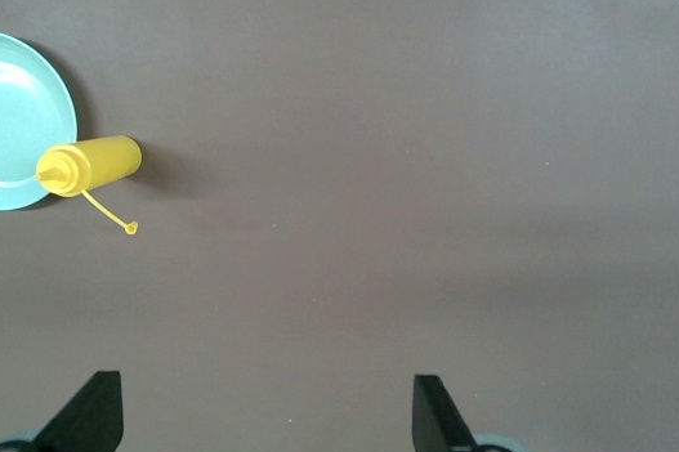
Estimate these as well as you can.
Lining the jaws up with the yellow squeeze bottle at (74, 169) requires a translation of 7.4 inches left and 2.3 inches up.
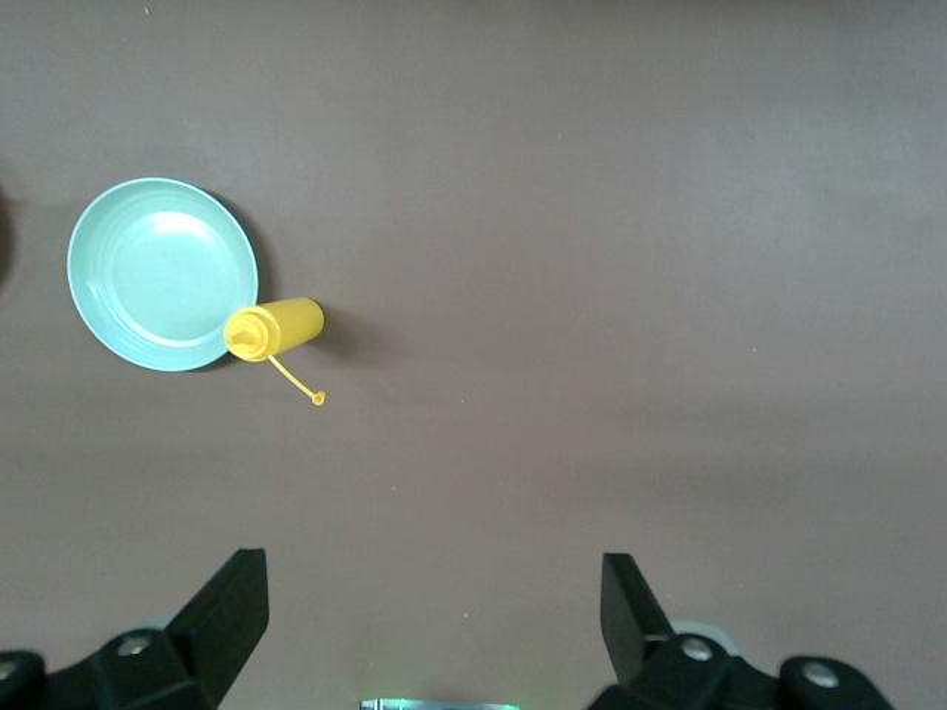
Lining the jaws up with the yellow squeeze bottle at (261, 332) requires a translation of 6.5 inches left and 1.8 inches up.
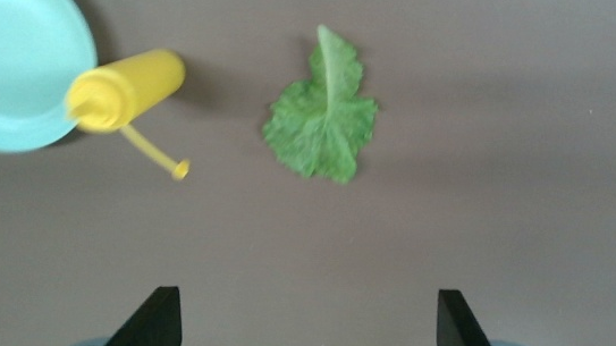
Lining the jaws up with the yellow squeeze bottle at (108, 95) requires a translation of 6.2 inches left and 2.9 inches up.
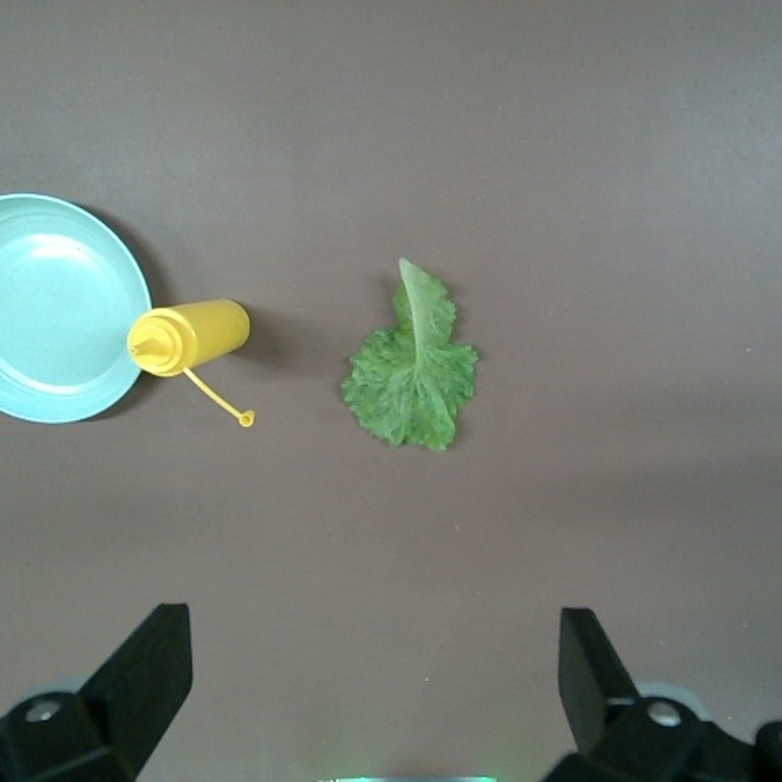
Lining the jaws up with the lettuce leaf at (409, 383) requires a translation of 0.1 inches right and 0.9 inches up.
